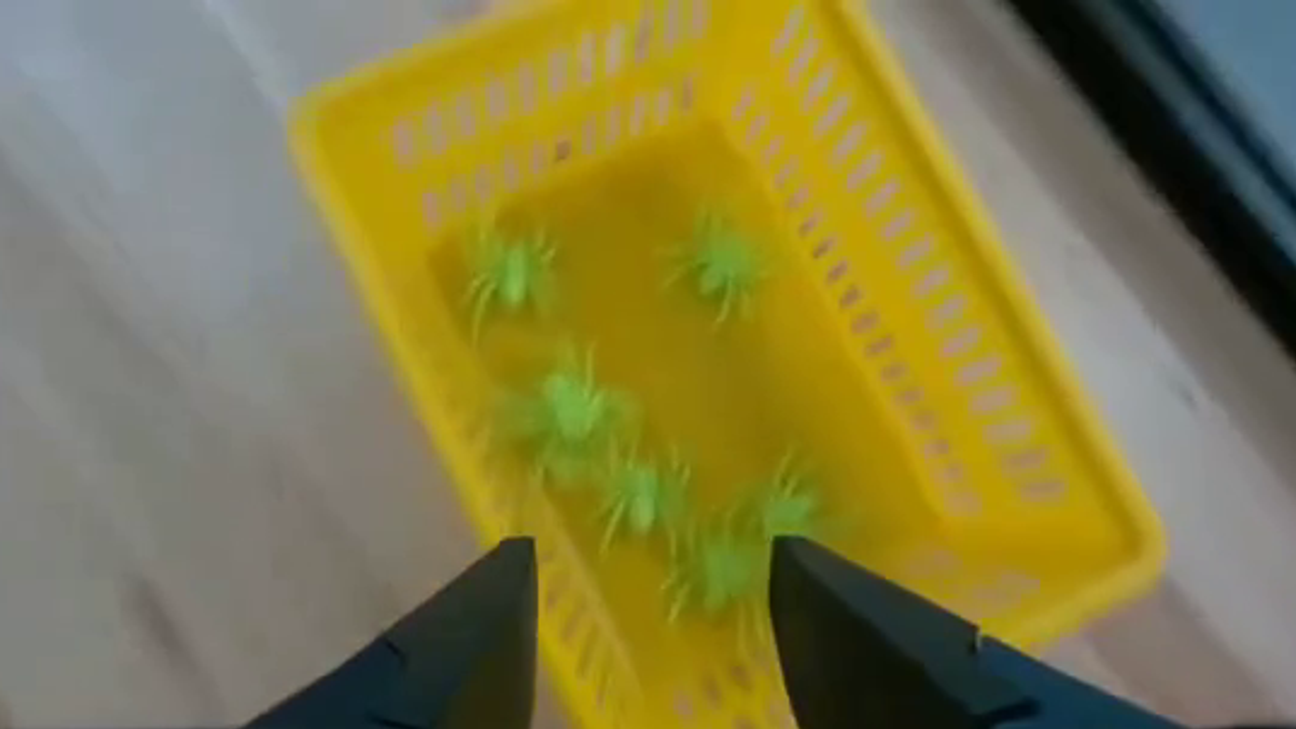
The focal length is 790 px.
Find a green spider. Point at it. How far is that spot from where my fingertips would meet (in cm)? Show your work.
Where the fingertips would meet: at (668, 568), depth: about 10.9 cm
Green spider: at (717, 261), depth: about 20.2 cm
Forward = object depth - fingertip depth = 20.2 - 10.9 = 9.3 cm
Right of the fingertips: about 2.2 cm
Down from the fingertips: about -6.3 cm
Straight-line distance = sqrt(forward^2 + right^2 + down^2) = sqrt(9.3^2 + 2.2^2 + (-6.3)^2) = 11.4 cm
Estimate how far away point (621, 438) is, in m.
0.197
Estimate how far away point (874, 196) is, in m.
0.170
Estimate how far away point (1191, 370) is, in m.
0.212
